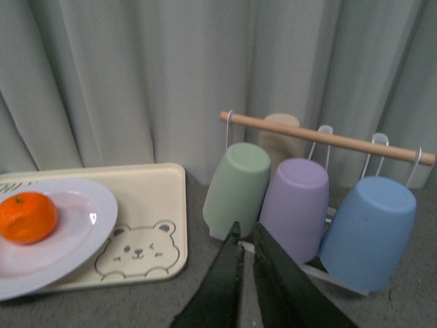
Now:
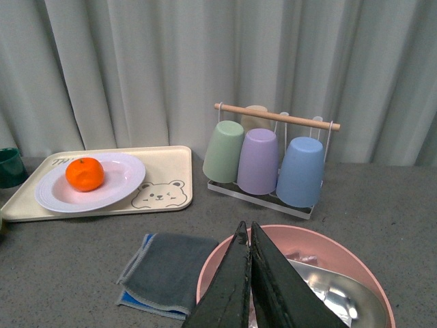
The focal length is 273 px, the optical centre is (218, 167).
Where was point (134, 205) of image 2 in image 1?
[98, 269]
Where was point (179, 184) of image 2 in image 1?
[169, 229]
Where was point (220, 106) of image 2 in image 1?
[228, 117]
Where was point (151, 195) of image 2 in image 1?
[126, 248]
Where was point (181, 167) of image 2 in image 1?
[172, 198]
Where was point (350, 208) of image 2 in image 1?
[423, 270]
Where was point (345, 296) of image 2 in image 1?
out of view
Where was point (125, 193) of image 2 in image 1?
[83, 252]
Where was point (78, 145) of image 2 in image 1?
[27, 164]
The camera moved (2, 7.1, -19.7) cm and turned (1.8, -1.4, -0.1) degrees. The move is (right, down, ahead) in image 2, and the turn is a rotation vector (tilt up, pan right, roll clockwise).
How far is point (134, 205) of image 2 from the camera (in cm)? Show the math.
Match in image 1: (98, 269)
Lens distortion: small
Corrected for the turn = (98, 269) rotated by (-1.8, 1.4, 0.1) degrees = (104, 278)
Shift in y = 278 - 205 = 73 px
Pixels from centre = 278 - 167 = 111 px
Depth = (focal length · move down - pixels from centre · move ahead) / shift = (273 · 7.1 - 111 · (-19.7)) / 73 = (1938.3 - (-2186.7)) / 73 = 4125 / 73 = 56.5 cm
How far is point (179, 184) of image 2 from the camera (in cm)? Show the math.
Match in image 1: (169, 229)
Lens distortion: small
Corrected for the turn = (169, 229) rotated by (-1.8, 1.4, 0.1) degrees = (175, 238)
Shift in y = 238 - 184 = 54 px
Pixels from centre = 238 - 167 = 71 px
Depth = (focal length · move down - pixels from centre · move ahead) / shift = (273 · 7.1 - 71 · (-19.7)) / 54 = (1938.3 - (-1398.7)) / 54 = 3337 / 54 = 61.8 cm
